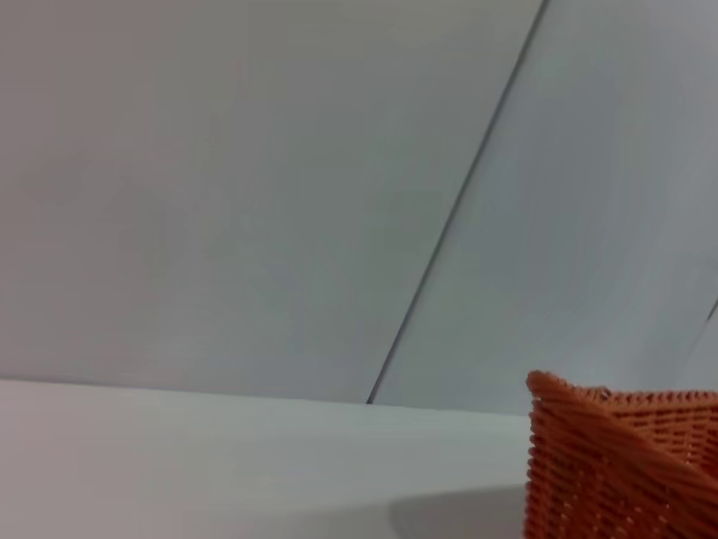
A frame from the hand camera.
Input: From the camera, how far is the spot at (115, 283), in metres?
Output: Roughly 0.341 metres.
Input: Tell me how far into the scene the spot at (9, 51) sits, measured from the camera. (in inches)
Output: Maybe 11.1 inches.
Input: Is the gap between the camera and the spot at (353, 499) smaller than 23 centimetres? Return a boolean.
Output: False
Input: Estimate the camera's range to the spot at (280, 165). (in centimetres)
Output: The camera is 36.0 centimetres from the spot at (280, 165).
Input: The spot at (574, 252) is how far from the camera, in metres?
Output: About 0.507 metres.
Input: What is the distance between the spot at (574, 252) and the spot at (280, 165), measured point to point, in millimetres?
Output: Best guess: 241 millimetres.
